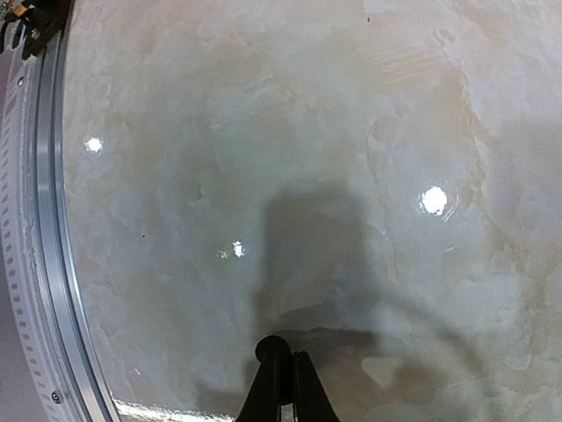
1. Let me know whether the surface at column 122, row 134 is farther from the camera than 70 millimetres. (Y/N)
Y
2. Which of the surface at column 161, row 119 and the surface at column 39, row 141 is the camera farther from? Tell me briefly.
The surface at column 39, row 141 is further away.
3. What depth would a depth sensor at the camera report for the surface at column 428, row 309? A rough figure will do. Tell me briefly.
The depth is 93 millimetres.
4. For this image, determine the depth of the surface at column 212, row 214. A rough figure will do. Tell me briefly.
The depth is 120 millimetres.
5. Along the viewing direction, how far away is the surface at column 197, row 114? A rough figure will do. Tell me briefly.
I'd say 125 millimetres.
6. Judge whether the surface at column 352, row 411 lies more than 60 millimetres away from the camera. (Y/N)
Y
